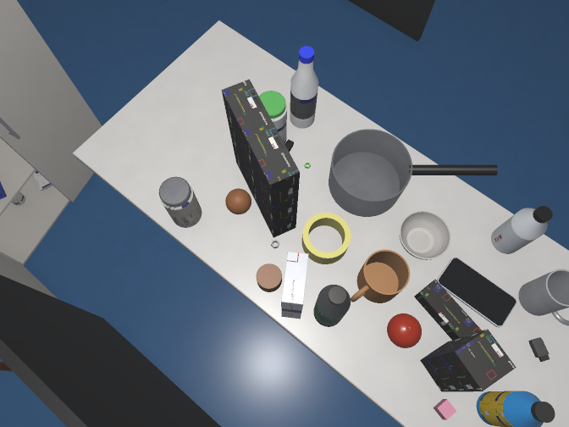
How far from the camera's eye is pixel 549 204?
1999 mm

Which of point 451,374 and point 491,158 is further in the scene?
point 491,158

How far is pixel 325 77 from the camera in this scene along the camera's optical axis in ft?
7.346

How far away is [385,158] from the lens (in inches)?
42.23

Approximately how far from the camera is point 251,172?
0.907 meters

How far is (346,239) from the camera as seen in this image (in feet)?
3.139

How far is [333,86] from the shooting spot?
2.219m

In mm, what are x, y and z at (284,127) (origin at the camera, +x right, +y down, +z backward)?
(1, -190, -1021)

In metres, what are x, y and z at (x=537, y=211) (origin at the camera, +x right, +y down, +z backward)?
(0.470, -0.004, -0.857)

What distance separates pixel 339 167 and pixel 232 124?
0.989 feet

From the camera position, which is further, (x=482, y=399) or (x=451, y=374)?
(x=482, y=399)

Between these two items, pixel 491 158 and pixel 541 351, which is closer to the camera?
pixel 541 351

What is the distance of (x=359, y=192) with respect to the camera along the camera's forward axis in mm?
1043

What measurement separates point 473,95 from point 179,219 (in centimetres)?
176.8

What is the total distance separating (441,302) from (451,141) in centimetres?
137.3

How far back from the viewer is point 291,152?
1085mm

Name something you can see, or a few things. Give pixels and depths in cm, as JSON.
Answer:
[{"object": "jar", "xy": [180, 202], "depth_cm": 89.7}, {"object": "bottle", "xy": [521, 229], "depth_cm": 89.3}, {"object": "cylinder", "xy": [269, 277], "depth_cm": 94.1}]

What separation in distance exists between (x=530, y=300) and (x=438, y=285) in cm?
18.3
